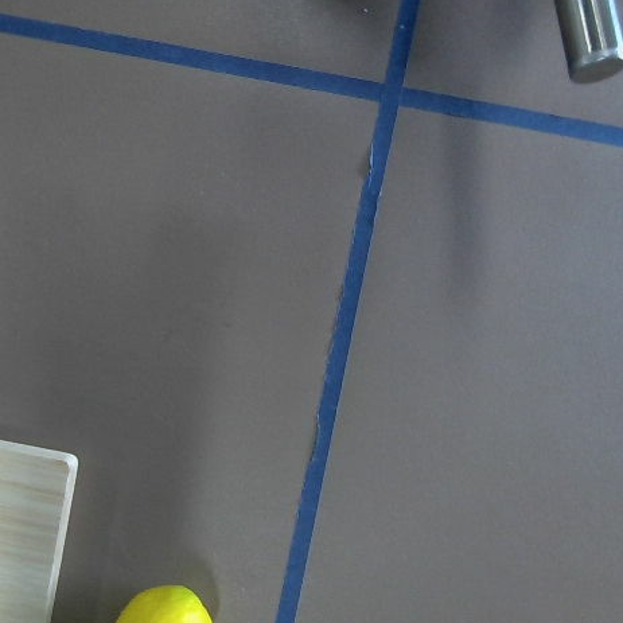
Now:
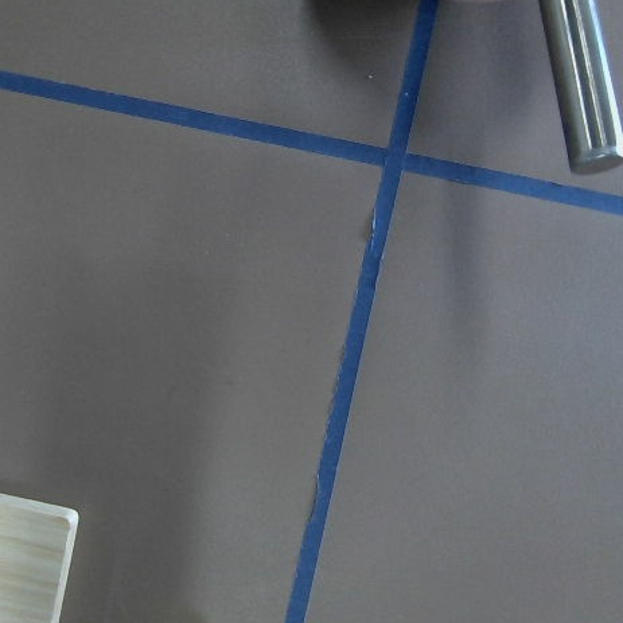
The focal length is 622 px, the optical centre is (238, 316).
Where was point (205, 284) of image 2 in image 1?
[201, 225]
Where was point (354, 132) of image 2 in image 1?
[350, 67]
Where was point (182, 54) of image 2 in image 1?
out of view
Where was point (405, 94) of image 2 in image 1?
[401, 27]
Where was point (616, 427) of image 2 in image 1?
[619, 361]
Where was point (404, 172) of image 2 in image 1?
[401, 107]
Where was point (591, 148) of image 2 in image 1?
[590, 52]
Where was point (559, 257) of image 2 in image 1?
[559, 190]
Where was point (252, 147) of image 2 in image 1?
[246, 84]
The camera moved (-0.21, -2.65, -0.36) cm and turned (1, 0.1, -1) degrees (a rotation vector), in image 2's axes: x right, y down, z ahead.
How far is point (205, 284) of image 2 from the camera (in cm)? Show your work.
Same point in image 1: (201, 225)
Lens distortion: small
Corrected for the turn = (201, 225) rotated by (-1, -0.1, 1) degrees = (201, 235)
Shift in y = 235 - 284 = -49 px
Pixels from centre = 235 - 316 = -81 px
Depth = (focal length * move down - pixels from centre * move ahead) / shift = (622 * (-2.65) - (-81) * (-0.36)) / (-49) = (-1648.3 - 29.16) / (-49) = -1677.46 / (-49) = 34.2 cm
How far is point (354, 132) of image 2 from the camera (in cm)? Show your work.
Same point in image 1: (350, 67)
Lens distortion: small
Corrected for the turn = (350, 67) rotated by (-1, -0.1, 1) degrees = (352, 82)
Shift in y = 82 - 132 = -50 px
Pixels from centre = 82 - 316 = -234 px
Depth = (focal length * move down - pixels from centre * move ahead) / shift = (622 * (-2.65) - (-234) * (-0.36)) / (-50) = (-1648.3 - 84.24) / (-50) = -1732.54 / (-50) = 34.7 cm
